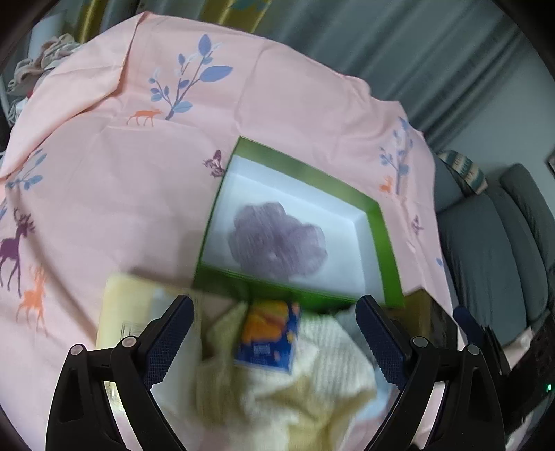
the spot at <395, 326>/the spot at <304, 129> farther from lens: The spot at <304, 129>.
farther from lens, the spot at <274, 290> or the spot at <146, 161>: The spot at <146, 161>.
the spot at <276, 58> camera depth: 34 centimeters.
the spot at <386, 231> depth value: 32 centimeters.
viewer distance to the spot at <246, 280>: 18 centimeters.
